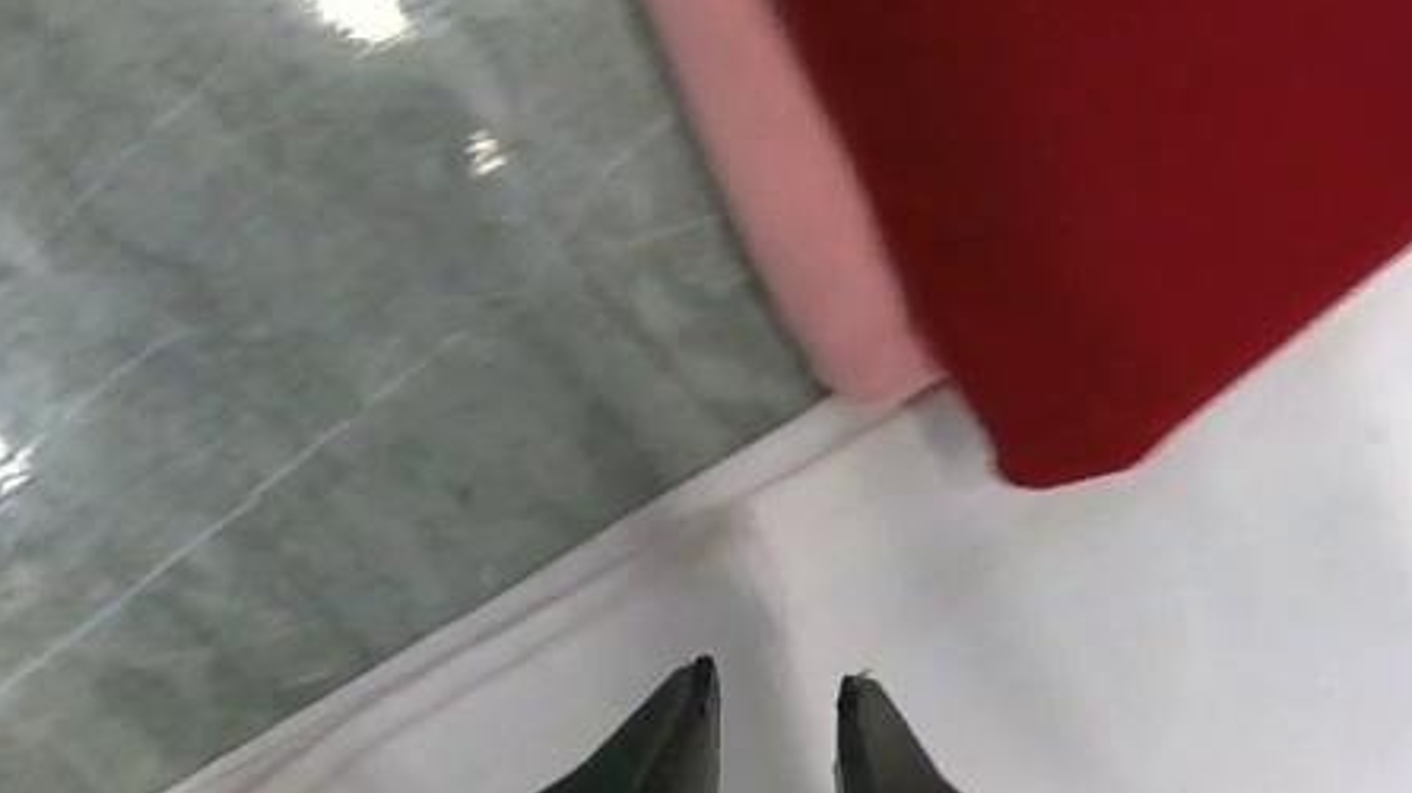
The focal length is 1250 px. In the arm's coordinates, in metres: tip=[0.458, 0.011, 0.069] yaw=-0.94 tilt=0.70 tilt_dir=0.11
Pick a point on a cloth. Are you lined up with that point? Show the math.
Cloth: at (1159, 52)
Spot straight below the gripper: (660, 576)
Gap right in the image ≈ 0.051 m
Gap up in the image ≈ 0.077 m
Image right, in the arm's axes = (cos(yaw), sin(yaw)) = (cos(-0.94), sin(-0.94)) = (0.590, -0.808)
Image up, in the arm's axes = (-sin(yaw), cos(yaw)) = (0.808, 0.590)
Move = gap right × image right + gap up × image up = 0.051 × (0.590, -0.808) + 0.077 × (0.808, 0.590) = (0.092, 0.004) m
Goal = tip + move = (0.458, 0.011) + (0.092, 0.004) = (0.550, 0.015) m
Length of the move = √(0.092² + 0.004²) = 0.092 m
Lined up (within 0.02 m)? 0.092 ≥ 0.02, so no
